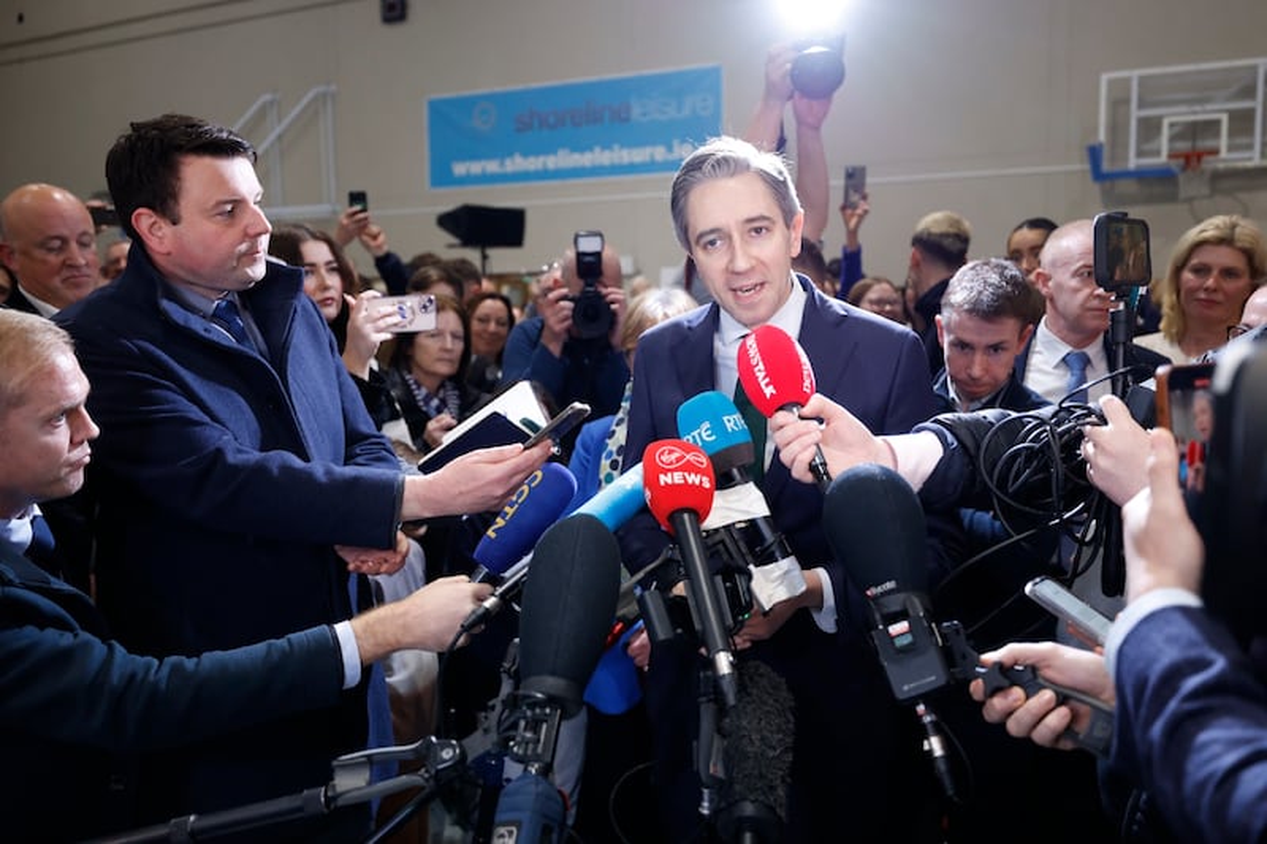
The microphone at column 892, row 588 and pixel column 51, row 376 differ in depth, and the closer of them is the microphone at column 892, row 588.
The distance separating the black foam microphone windscreen at column 567, row 608 and pixel column 906, row 588 is roughly 0.26 meters.
The front-to-back separation from the black foam microphone windscreen at column 567, row 608 back to pixel column 54, row 425 is 0.21 meters.
The camera depth at pixel column 700, row 326 is 1.56 meters.
